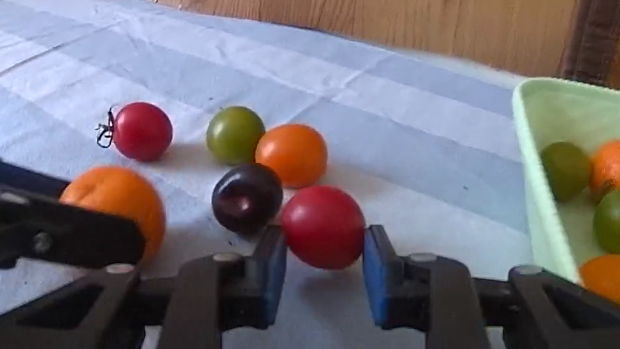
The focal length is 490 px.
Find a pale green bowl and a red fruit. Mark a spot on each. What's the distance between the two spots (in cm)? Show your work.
Pale green bowl: at (551, 108), depth ≈ 22.1 cm
Red fruit: at (324, 222), depth ≈ 14.1 cm
Gap across the image ≈ 11.9 cm
Depth gap = 22.1 − 14.1 = 8.0 cm
Total distance = √(gap across the image² + depth gap²) = √(11.9² + 8.0²) = 14.3 cm
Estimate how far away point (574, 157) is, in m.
0.208
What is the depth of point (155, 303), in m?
0.083
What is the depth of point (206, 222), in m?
0.194
